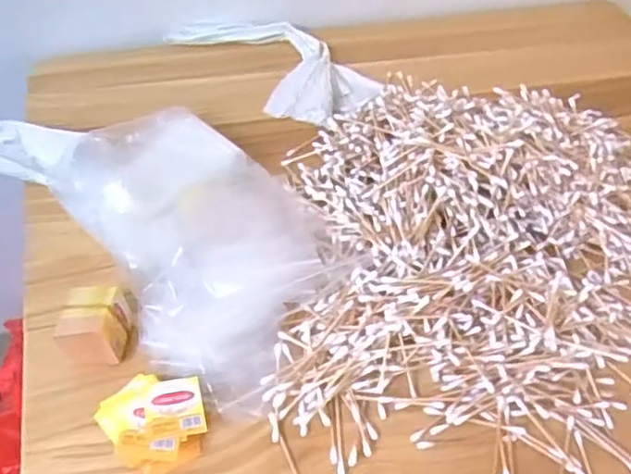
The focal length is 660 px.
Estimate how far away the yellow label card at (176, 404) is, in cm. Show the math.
Endpoints: (144, 406), (204, 407)
Real size ≈ 4.1 cm
Apparent size = √((204 − 144)² + (407 − 406)²) = 60 px
Depth = focal length × real size / apparent size = 660 × 4.1 / 60 = 45.1 cm
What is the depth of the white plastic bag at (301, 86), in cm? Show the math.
Endpoints: (166, 38), (381, 91)
Real size ≈ 26.0 cm
Apparent size = √((381 − 166)² + (91 − 38)²) = 221 px
Depth = focal length × real size / apparent size = 660 × 26.0 / 221 = 77.6 cm
